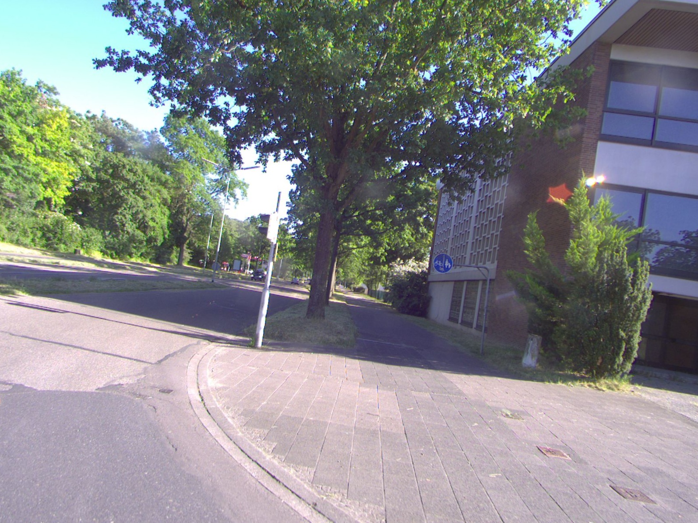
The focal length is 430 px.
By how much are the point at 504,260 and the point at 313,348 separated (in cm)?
1099

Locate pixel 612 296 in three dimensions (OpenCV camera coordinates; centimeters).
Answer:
(584, 75, 982)

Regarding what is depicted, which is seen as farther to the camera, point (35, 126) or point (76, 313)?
point (35, 126)

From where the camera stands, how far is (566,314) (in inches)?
405

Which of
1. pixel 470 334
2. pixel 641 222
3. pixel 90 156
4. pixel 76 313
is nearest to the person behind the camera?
pixel 76 313

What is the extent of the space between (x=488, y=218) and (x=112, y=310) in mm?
17314

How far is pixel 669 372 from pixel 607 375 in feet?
17.6

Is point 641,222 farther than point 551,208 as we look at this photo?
No

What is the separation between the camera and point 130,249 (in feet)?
164

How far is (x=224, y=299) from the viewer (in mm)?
21725

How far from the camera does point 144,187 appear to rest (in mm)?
50828

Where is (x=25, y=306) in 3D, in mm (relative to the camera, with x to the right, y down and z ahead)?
(-7420, 981, 9532)

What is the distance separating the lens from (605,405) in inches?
327

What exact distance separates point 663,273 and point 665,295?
1091mm

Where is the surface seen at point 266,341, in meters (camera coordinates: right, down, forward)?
(-2.10, 1.94, 10.77)

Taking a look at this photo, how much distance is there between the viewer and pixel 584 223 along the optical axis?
9.87 m

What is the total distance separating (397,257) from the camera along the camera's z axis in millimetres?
50873

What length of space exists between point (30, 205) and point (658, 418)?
55.2 metres

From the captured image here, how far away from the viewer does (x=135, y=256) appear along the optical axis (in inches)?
2108

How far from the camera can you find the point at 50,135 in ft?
100

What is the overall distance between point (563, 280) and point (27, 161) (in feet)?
129

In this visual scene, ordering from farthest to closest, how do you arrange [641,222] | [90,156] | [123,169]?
1. [123,169]
2. [90,156]
3. [641,222]
